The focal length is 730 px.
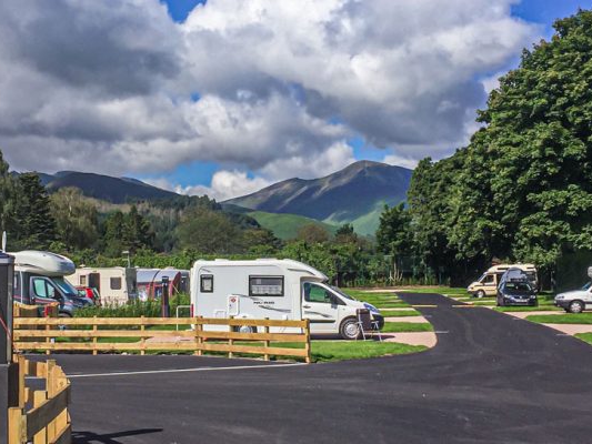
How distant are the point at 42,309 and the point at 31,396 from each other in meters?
18.3

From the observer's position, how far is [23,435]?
5495 mm

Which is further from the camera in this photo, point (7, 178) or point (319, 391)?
point (7, 178)

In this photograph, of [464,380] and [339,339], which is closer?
[464,380]

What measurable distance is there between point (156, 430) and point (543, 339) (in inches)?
635

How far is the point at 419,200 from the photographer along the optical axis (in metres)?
73.1

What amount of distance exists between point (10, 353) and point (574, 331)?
21935 mm

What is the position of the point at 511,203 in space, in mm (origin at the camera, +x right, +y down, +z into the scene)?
(11369, -967, 39032)

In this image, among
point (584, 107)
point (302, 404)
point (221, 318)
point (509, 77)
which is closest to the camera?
point (302, 404)

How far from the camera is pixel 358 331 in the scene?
2243 centimetres

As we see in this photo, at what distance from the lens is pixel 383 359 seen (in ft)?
58.9

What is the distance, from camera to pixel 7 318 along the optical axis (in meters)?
7.61

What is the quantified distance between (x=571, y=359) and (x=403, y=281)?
2131 inches

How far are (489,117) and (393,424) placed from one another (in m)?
38.6

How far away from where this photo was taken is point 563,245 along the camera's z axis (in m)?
38.1

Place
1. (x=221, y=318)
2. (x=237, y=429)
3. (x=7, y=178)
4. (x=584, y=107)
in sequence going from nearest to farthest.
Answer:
(x=237, y=429)
(x=221, y=318)
(x=584, y=107)
(x=7, y=178)

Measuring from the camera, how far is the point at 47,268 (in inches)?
1013

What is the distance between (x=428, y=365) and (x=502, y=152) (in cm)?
2449

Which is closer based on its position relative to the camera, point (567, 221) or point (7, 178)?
point (567, 221)

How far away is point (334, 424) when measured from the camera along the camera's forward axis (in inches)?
403

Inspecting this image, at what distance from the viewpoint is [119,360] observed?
61.0 ft

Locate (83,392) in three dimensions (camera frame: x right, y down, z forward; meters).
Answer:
(-3.83, 3.08, 12.98)

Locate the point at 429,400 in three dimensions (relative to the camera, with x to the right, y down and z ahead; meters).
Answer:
(2.21, 2.97, 12.23)
